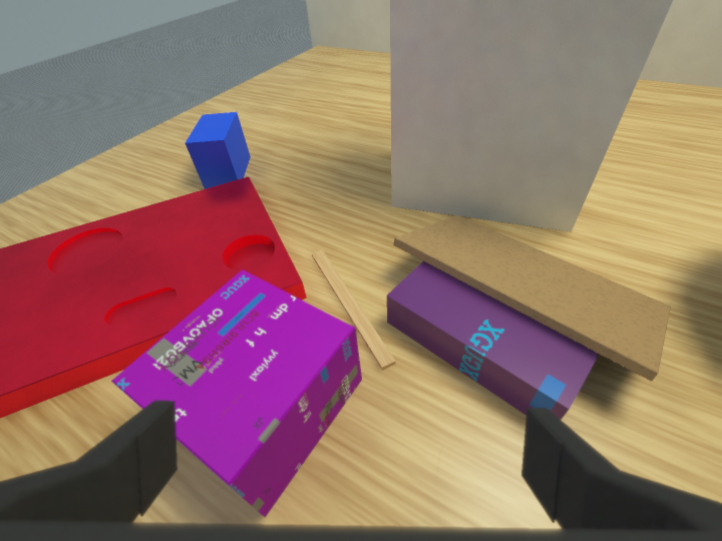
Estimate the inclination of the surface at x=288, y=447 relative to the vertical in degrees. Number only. 0
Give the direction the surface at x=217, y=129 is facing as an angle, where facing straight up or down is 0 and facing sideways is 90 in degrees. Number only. 0
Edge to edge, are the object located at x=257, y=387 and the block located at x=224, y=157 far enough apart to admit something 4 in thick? Yes
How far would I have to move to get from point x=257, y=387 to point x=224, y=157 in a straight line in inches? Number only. 10
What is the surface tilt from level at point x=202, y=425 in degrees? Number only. 0
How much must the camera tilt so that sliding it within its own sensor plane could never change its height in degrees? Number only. 44
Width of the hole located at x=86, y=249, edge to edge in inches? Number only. 2
